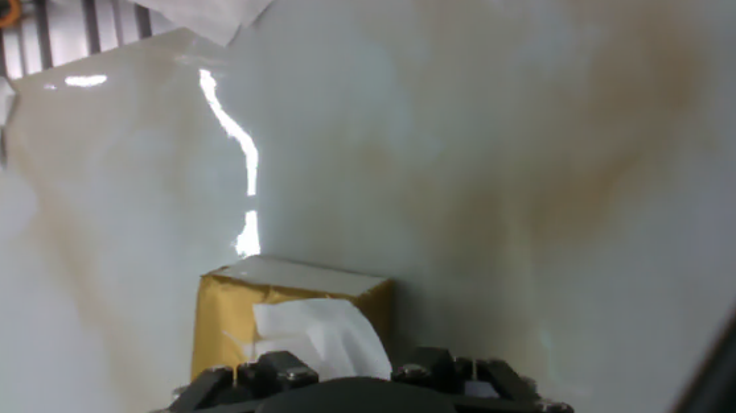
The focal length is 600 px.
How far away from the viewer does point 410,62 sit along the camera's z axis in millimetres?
319

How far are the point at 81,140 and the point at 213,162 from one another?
0.327ft

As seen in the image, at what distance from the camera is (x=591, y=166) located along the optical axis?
293 mm

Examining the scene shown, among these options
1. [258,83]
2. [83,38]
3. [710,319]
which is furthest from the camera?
[83,38]

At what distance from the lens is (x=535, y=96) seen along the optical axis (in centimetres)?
30.0

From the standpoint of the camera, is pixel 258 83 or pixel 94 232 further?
pixel 94 232

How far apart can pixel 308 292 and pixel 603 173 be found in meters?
0.154

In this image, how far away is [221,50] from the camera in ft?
1.164

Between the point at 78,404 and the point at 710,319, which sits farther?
the point at 78,404

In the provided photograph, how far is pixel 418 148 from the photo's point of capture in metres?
0.319

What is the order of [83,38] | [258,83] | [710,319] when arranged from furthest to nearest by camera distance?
[83,38] → [258,83] → [710,319]

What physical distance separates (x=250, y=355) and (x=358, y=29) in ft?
0.594

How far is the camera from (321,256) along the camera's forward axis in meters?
0.339

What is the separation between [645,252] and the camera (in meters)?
0.287

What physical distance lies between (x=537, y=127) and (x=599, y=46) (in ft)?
0.156

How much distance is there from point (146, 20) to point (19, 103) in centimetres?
11.3

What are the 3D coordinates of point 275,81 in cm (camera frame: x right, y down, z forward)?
(-5.4, -7.3, 34.4)

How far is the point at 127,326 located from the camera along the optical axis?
0.382 meters

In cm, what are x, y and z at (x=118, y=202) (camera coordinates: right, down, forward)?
(-15.9, -0.3, 38.1)

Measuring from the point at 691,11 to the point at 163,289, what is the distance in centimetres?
32.6

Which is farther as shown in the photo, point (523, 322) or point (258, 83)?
point (258, 83)

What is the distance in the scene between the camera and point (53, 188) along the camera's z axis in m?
0.397

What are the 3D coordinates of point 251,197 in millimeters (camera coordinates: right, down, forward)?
(-69, -5, 352)
